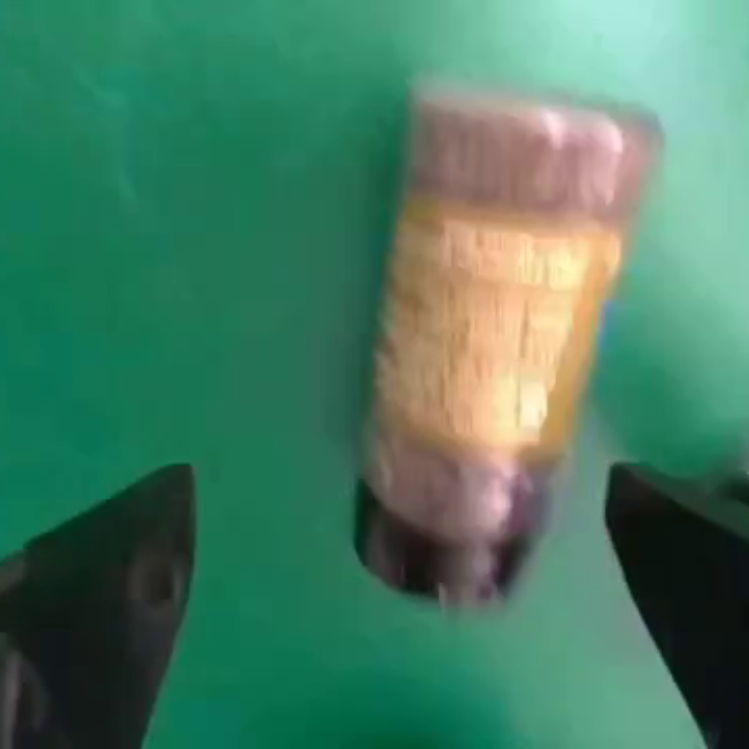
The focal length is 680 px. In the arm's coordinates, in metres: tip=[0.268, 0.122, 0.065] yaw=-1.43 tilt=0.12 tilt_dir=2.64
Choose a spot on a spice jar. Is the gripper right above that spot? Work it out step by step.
Spice jar: at (494, 342)
Spot straight below the gripper: (412, 411)
Gap right in the image ≈ 0.014 m
Gap up in the image ≈ 0.015 m
Image right, in the arm's axes = (cos(yaw), sin(yaw)) = (cos(-1.43), sin(-1.43)) = (0.140, -0.990)
Image up, in the arm's axes = (-sin(yaw), cos(yaw)) = (0.990, 0.140)
Move = gap right × image right + gap up × image up = 0.014 × (0.140, -0.990) + 0.015 × (0.990, 0.140) = (0.017, -0.012) m
Target = tip + move = (0.268, 0.122) + (0.017, -0.012) = (0.285, 0.110) m
Length of the move = √(0.017² + (-0.012)²) = 0.021 m
Lined up (within 0.02 m)? 0.021 ≥ 0.02, so no
